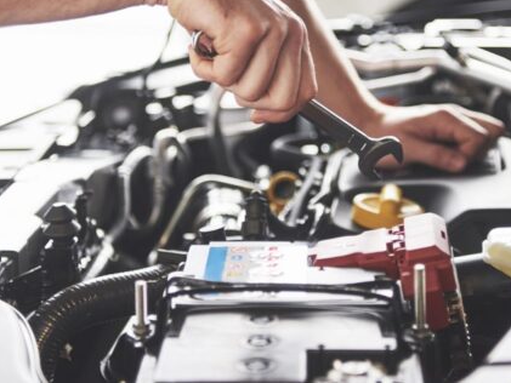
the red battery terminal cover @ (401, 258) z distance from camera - 1.19 m.
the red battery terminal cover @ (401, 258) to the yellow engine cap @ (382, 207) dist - 0.20 m.
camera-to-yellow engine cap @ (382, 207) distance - 1.39 m.
